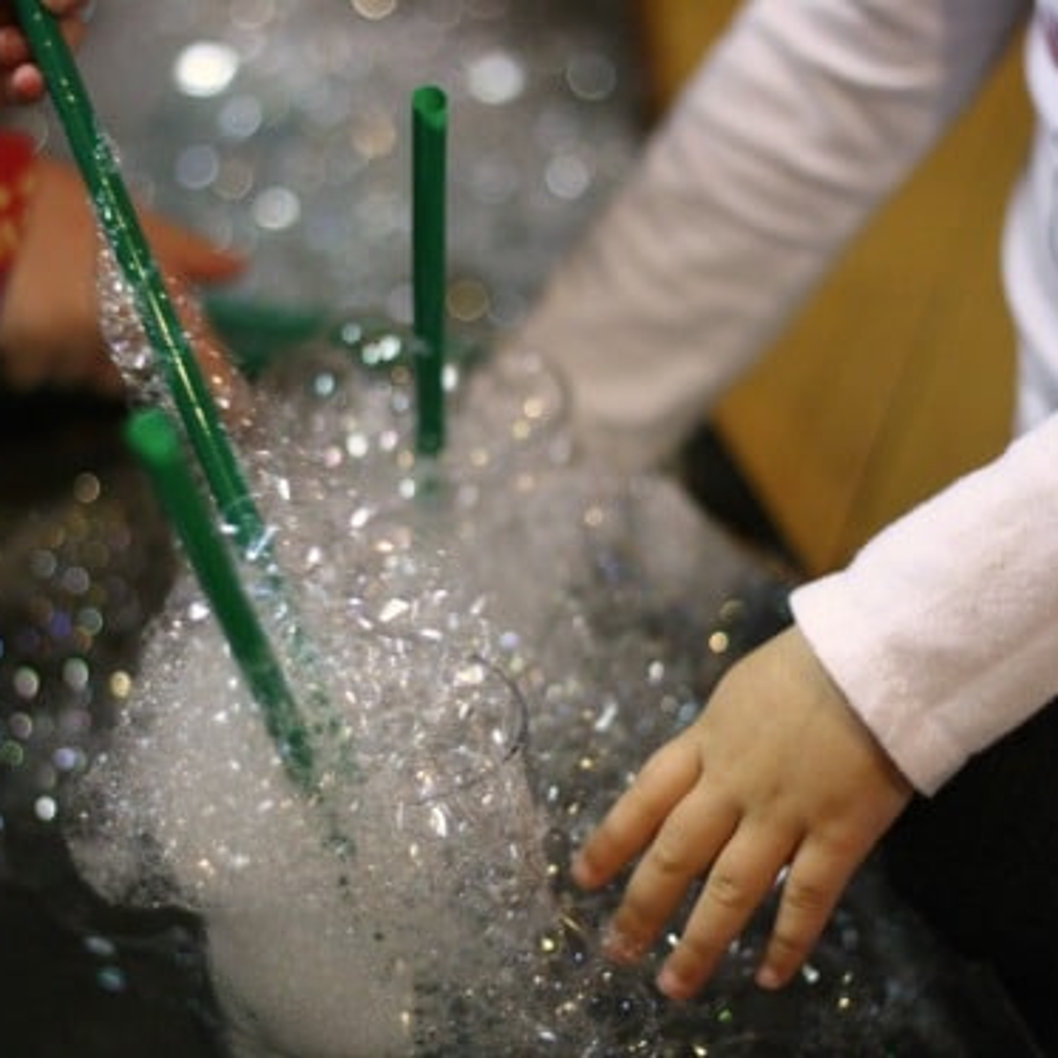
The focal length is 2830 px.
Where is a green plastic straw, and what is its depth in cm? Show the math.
Pixel: (222, 588)
Edge pixels: (140, 409), (316, 789)
Apparent size = sqrt((316 - 140)^2 + (789 - 409)^2) = 419 px
Physical size ≈ 10.5 cm
Distance = focal length * physical size / apparent size = 2830 * 10.5 / 419 = 70.9 cm
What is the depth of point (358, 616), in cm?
78.7
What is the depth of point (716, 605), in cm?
91.3
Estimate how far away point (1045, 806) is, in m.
0.79
